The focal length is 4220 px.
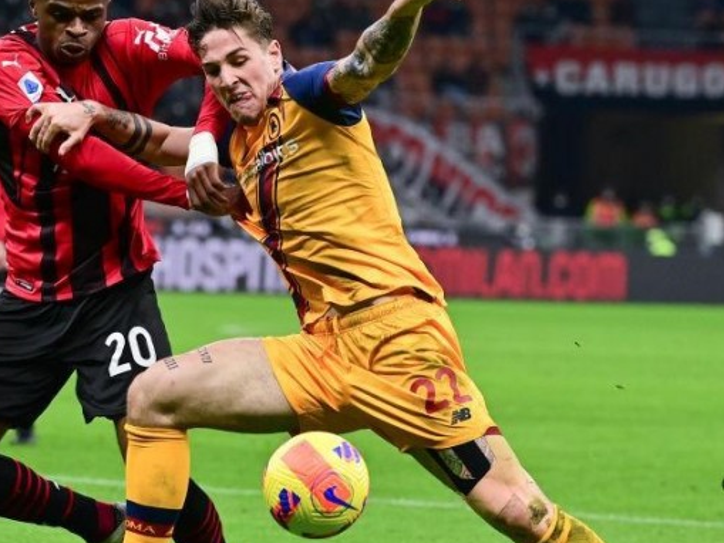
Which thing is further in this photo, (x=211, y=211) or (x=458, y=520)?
(x=458, y=520)

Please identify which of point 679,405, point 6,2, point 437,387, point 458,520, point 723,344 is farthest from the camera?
point 6,2

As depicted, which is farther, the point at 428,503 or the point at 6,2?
the point at 6,2

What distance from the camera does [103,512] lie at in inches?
557

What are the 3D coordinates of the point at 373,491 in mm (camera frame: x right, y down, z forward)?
(60, 1165, 22402)

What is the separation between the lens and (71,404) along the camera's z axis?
31.8 m

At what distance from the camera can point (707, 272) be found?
67156 millimetres

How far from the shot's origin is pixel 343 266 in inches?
491

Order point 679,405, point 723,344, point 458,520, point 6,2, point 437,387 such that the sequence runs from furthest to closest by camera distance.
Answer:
point 6,2 > point 723,344 > point 679,405 > point 458,520 > point 437,387

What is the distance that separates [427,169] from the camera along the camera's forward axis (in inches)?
3009

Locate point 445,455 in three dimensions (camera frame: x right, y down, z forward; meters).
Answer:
(0.24, 0.53, 12.14)

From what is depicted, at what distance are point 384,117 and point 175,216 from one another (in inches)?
535

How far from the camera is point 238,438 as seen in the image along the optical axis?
1080 inches

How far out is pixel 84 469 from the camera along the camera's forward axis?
75.9ft

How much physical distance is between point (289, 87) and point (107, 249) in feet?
6.54

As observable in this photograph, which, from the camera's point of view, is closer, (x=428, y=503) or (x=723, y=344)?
(x=428, y=503)

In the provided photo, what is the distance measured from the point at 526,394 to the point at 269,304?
2223 cm

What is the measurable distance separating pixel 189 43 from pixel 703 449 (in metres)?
14.7

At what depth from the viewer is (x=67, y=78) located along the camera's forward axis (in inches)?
558

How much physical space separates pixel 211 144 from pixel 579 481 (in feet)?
37.5

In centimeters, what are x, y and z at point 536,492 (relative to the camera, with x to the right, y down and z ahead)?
(50, 63, 1211)

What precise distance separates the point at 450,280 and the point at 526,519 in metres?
52.9

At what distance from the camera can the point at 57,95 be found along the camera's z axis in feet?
45.0
